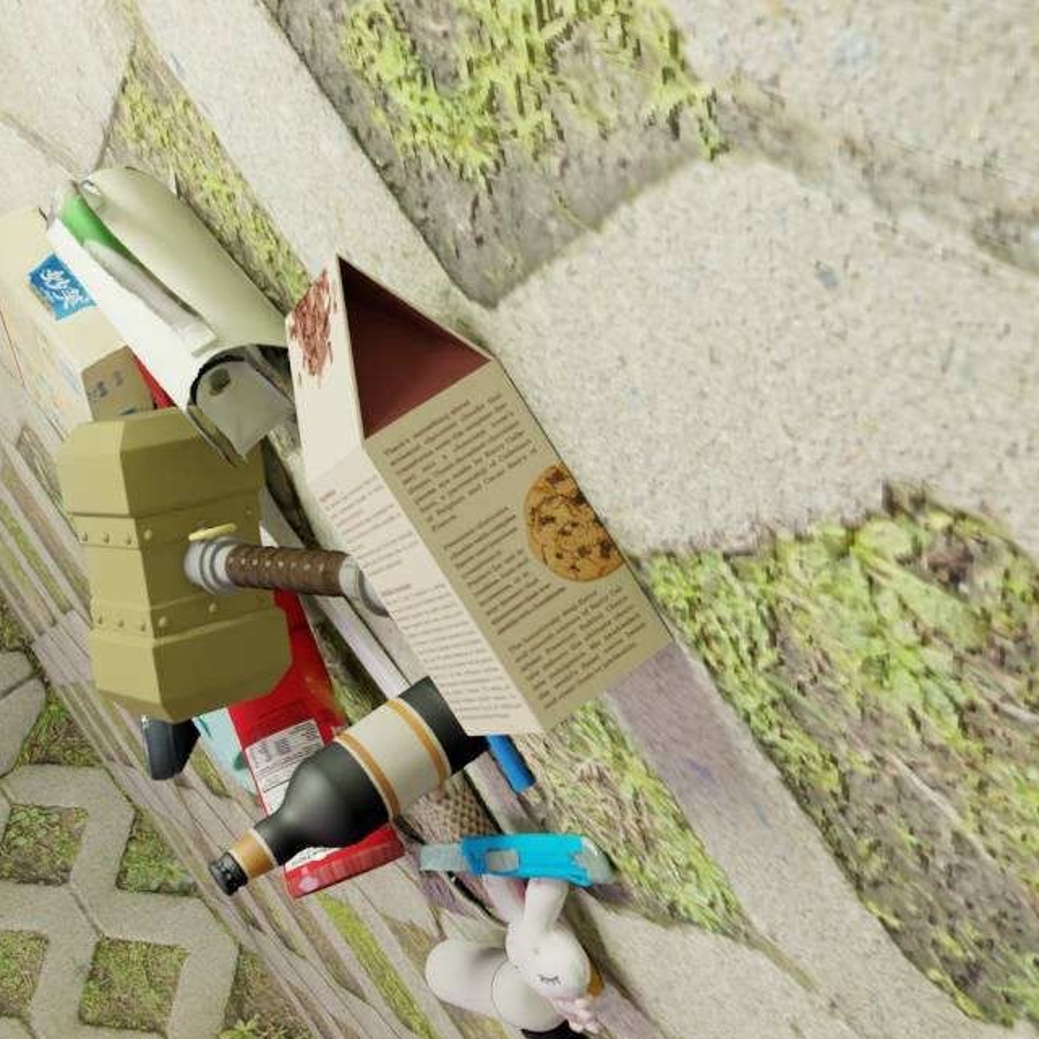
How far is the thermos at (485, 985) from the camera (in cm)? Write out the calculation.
Edges: (425, 968), (563, 1019)
Real size parallel to the image plane ~ 11.3 cm
Size in pixels = sqrt((563 - 425)**2 + (1019 - 968)**2) = 147 px
Focal length ~ 1490 px
Depth = focal length * real size / size in pixels = 1490 * 11.3 / 147 = 114.5 cm
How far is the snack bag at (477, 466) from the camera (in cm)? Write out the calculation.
Edges: (313, 281), (593, 700)
Real size parallel to the image plane ~ 21.8 cm
Size in pixels = sqrt((593 - 313)**2 + (700 - 281)**2) = 504 px
Depth = focal length * real size / size in pixels = 1490 * 21.8 / 504 = 64.4 cm
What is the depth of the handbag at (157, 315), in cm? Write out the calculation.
Edges: (71, 182), (279, 422)
Real size parallel to the image plane ~ 16.5 cm
Size in pixels = sqrt((279 - 71)**2 + (422 - 182)**2) = 318 px
Depth = focal length * real size / size in pixels = 1490 * 16.5 / 318 = 77.3 cm
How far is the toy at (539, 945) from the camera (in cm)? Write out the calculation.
Edges: (531, 878), (582, 1032)
Real size parallel to the image plane ~ 10.3 cm
Size in pixels = sqrt((582 - 531)**2 + (1032 - 878)**2) = 162 px
Depth = focal length * real size / size in pixels = 1490 * 10.3 / 162 = 94.7 cm
